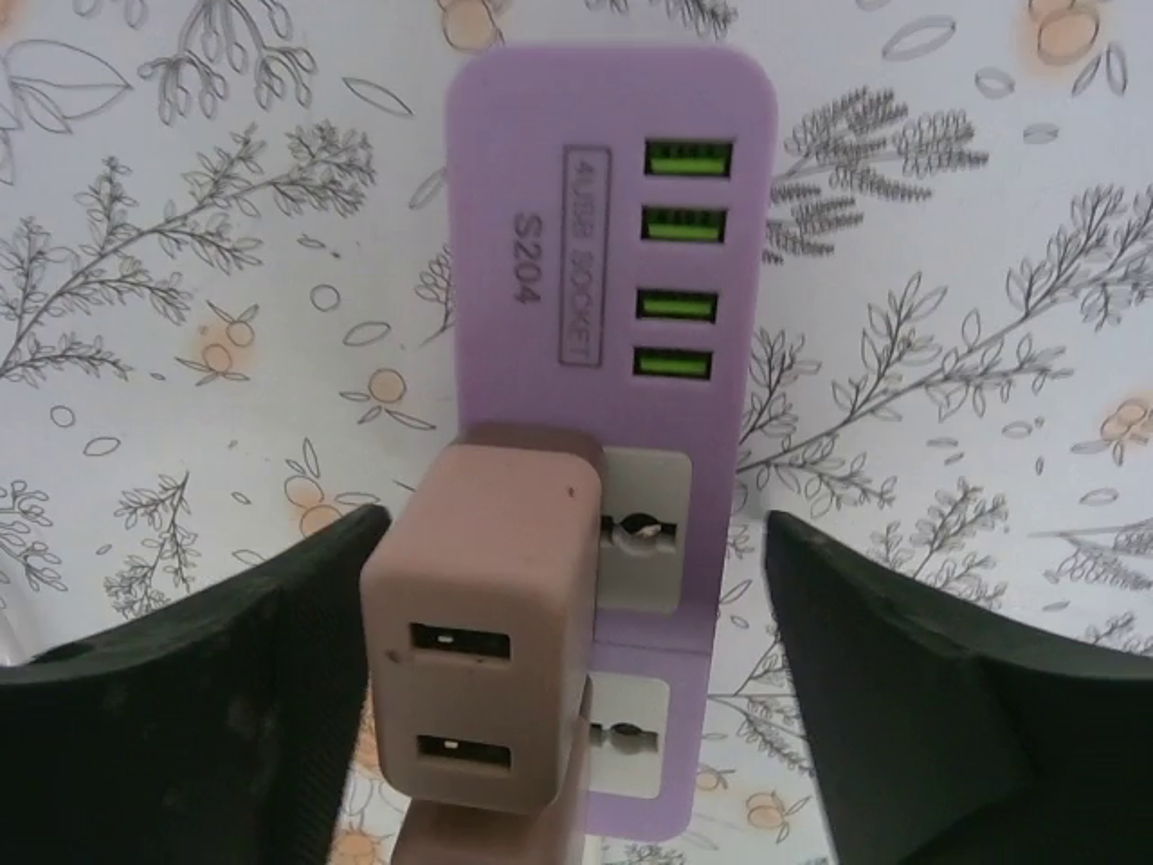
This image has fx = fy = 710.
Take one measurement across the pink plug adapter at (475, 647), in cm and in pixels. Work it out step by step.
Actual size: about 5.8 cm
Opposite edges: (466, 805), (488, 425)
Size in pixels = sqrt((488 - 466)^2 + (805 - 425)^2) = 381 px
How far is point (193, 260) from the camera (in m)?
0.15
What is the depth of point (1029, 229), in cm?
12.7
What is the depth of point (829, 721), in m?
0.11
